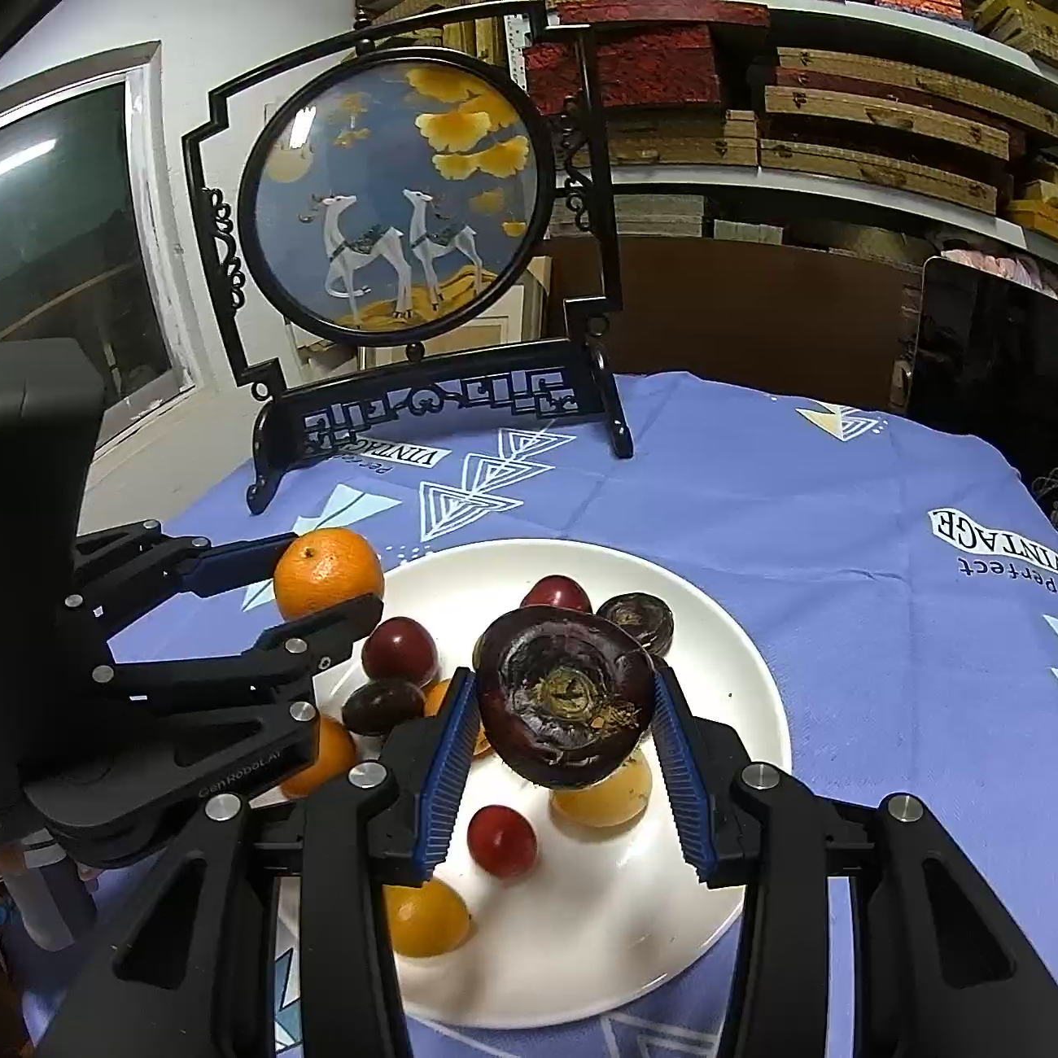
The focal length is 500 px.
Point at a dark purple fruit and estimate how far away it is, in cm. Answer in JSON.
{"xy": [565, 684], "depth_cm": 11.0}
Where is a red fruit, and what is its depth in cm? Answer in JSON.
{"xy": [502, 839], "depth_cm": 16.8}
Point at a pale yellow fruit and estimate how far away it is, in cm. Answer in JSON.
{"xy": [614, 798], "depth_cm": 18.0}
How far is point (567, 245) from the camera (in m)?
1.04
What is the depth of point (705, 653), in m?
0.24
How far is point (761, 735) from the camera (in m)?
0.20
